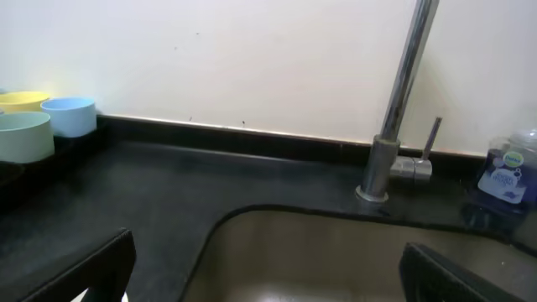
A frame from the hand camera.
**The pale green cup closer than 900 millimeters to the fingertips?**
yes

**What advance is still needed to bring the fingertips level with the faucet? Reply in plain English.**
271 millimeters or so.

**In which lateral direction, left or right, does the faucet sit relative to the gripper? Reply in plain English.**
I'd say right.

